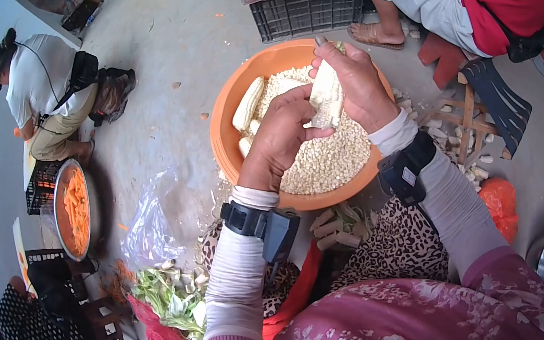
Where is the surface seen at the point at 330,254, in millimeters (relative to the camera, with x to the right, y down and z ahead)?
(174, 262, 643)

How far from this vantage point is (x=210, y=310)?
25.5 centimetres

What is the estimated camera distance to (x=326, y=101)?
0.286 metres

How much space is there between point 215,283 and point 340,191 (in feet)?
1.419

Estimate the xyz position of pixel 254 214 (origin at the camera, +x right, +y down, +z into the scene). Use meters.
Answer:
(-0.022, 0.053, 0.270)

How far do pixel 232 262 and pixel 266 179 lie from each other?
4.51 inches

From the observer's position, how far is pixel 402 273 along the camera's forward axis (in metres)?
0.335

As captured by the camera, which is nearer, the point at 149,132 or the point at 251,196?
the point at 251,196

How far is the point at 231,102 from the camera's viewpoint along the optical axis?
653mm

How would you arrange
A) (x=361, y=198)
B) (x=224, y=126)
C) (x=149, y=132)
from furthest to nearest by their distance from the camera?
(x=149, y=132) → (x=361, y=198) → (x=224, y=126)

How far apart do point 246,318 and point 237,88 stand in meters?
0.606

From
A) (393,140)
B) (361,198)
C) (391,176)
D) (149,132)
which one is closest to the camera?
(391,176)

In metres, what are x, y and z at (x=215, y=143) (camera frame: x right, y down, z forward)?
(-0.154, -0.070, 0.602)

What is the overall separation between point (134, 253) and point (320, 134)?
81.1 cm

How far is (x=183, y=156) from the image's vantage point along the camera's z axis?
86.3 centimetres

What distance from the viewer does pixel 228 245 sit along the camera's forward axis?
27.3 centimetres

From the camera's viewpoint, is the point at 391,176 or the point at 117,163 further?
the point at 117,163

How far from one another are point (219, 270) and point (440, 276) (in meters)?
0.382

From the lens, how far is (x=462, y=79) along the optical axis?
14.75 inches

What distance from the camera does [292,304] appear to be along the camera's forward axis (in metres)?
0.347

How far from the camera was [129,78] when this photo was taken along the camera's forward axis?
98.4 cm

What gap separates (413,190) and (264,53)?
23.43 inches

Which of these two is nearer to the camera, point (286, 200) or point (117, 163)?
point (286, 200)
